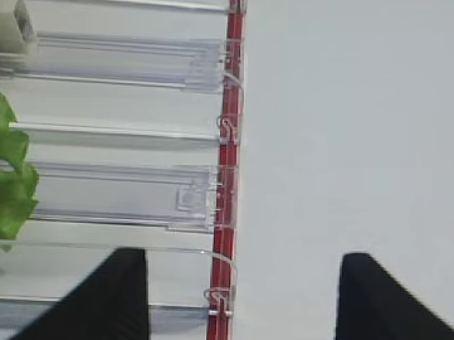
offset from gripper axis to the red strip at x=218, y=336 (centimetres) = 1.4 to the left, 11.9 down
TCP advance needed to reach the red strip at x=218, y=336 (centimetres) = 13.4
